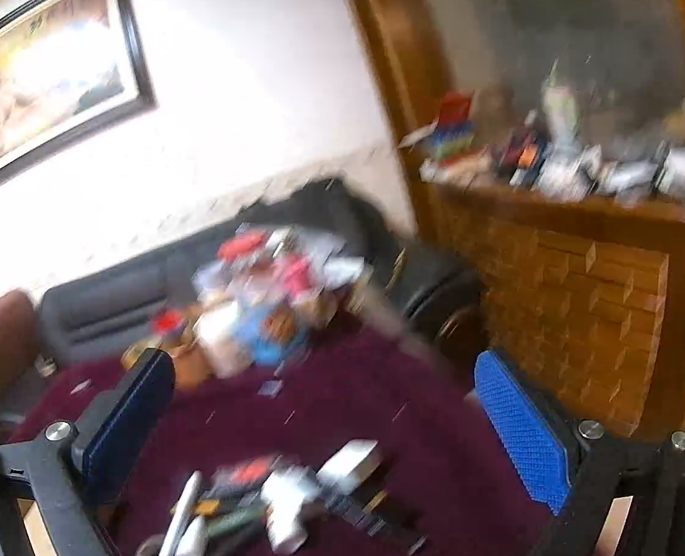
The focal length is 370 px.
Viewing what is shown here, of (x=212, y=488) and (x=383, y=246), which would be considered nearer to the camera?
(x=212, y=488)

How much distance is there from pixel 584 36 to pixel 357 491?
1.09m

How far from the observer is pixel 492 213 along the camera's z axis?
43.45 inches

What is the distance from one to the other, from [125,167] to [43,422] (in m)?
1.41

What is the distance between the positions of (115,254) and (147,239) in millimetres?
210

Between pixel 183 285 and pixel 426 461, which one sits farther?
pixel 183 285

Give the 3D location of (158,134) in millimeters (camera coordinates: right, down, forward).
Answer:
(-909, -699, 1595)

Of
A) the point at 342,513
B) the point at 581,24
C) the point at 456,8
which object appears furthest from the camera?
the point at 456,8

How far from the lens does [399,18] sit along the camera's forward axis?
4.199ft

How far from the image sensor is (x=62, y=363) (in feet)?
4.73

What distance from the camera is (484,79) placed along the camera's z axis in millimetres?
1174

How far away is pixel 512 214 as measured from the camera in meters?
0.99

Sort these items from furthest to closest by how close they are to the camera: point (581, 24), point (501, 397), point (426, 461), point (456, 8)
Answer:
point (456, 8) > point (581, 24) > point (426, 461) > point (501, 397)

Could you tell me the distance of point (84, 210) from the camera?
5.208 ft

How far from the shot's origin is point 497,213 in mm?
1075

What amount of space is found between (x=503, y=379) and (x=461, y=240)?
4.467 feet

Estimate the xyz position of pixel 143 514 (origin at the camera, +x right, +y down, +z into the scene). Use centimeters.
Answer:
(-25.2, 31.8, 36.6)

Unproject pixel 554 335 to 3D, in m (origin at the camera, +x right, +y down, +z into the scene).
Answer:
(0.624, 0.182, 0.973)

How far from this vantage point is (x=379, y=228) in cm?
174.0

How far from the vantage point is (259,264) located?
611 mm

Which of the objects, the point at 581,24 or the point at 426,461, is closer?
the point at 426,461

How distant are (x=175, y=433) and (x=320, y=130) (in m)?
1.65

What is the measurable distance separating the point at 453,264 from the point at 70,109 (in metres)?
1.97
